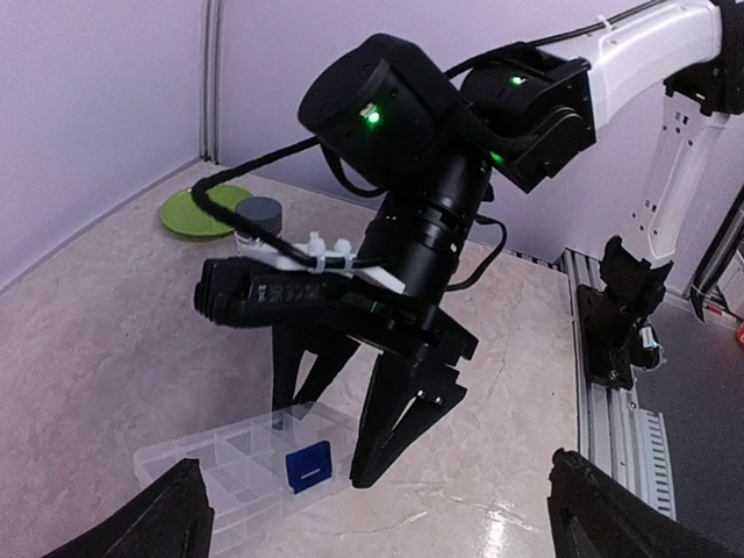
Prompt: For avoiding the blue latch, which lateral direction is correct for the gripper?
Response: right

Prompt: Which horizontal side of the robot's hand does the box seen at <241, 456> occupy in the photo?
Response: left

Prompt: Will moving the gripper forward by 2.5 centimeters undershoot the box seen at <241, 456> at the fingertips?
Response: yes

